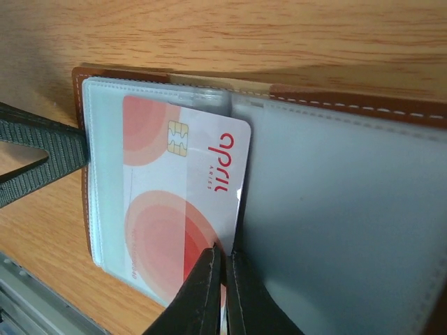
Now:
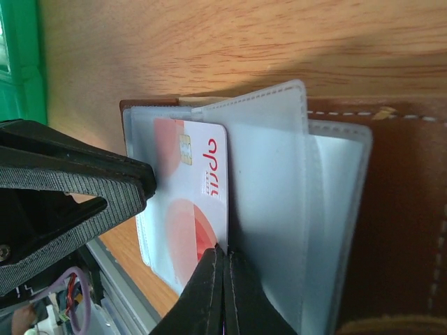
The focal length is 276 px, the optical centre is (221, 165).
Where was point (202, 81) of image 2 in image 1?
[176, 57]
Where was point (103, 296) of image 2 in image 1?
[1, 320]
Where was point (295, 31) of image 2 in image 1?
[291, 13]
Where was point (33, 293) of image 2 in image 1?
out of view
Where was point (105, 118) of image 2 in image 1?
[18, 98]
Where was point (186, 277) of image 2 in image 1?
[150, 269]
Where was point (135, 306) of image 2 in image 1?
[56, 321]
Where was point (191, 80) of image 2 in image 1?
[159, 55]
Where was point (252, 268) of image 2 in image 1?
on the gripper
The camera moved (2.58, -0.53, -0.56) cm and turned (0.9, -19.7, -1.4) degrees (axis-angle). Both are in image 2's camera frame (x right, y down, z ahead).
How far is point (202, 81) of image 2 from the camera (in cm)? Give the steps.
Match in image 1: (176, 57)
Lens distortion: small
Without the rotation = (176, 57) rotated by (-0.9, 19.7, 1.4) degrees = (274, 62)
Disparity in x = 274 − 202 = 72 px
Pixels from centre = 274 − 221 = 53 px
Depth = (focal length × move right − pixels from centre × move ahead) / disparity = (276 × 2.58 − 53 × (-0.56)) / 72 = (712.08 − (-29.68)) / 72 = 741.76 / 72 = 10.3 cm
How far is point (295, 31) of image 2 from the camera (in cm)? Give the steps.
Match in image 1: (291, 13)
Lens distortion: small
Without the rotation = (291, 13) rotated by (-0.9, 19.7, 1.4) degrees = (410, -3)
Disparity in x = 410 − 295 = 115 px
Pixels from centre = 410 − 221 = 189 px
Depth = (focal length × move right − pixels from centre × move ahead) / disparity = (276 × 2.58 − 189 × (-0.56)) / 115 = (712.08 − (-105.84)) / 115 = 817.92 / 115 = 7.1 cm
